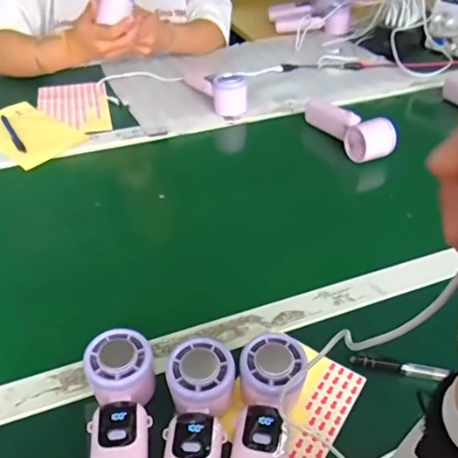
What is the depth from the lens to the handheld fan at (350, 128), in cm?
76.1
